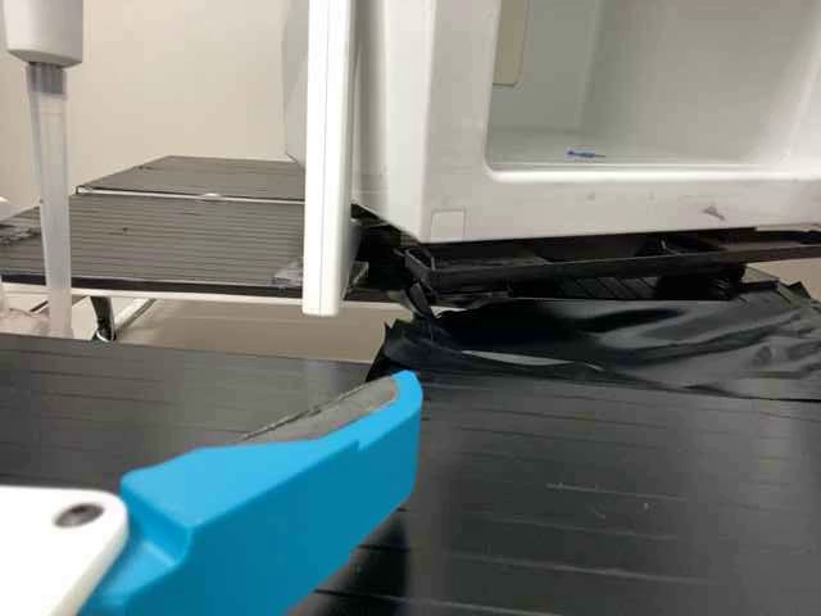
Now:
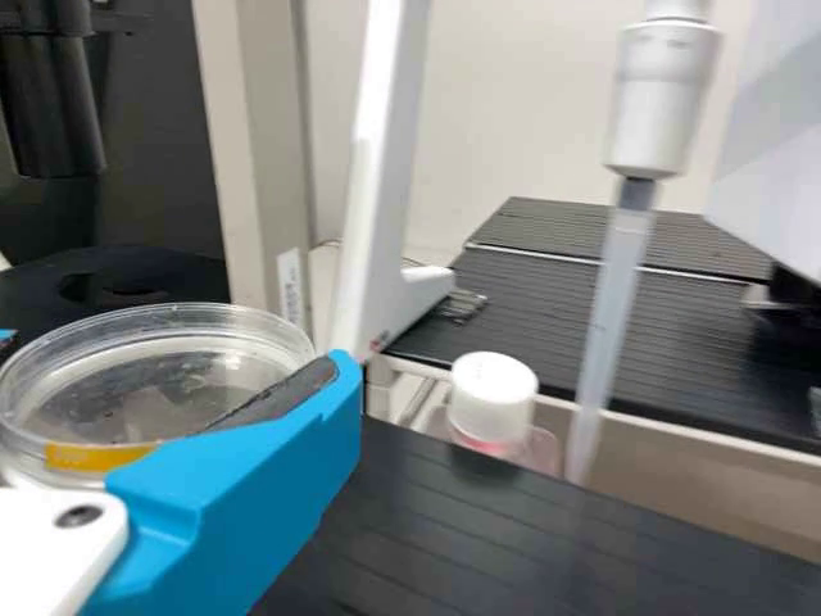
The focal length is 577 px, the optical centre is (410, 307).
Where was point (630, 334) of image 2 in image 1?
[185, 242]
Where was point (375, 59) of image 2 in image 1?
out of view
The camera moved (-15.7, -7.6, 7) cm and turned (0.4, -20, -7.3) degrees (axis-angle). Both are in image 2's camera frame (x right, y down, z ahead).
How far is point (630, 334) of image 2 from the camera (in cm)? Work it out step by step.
Same point in image 1: (185, 242)
Lens distortion: small
With the camera's turn undone = (185, 242) rotated by (-0.4, 20, 7.3) degrees = (405, 236)
Disparity in x = 405 - 630 = -225 px
Pixels from centre = 405 - 410 = -5 px
Depth = (focal length × move right - pixels from centre × move ahead) / disparity = (577 × (-15.7) - (-5) × 7) / (-225) = (-9058.9 - (-35)) / (-225) = -9023.9 / (-225) = 40.1 cm
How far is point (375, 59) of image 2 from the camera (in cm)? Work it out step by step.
Same point in image 1: out of view, so can't triangulate
Depth ≈ 29.4 cm
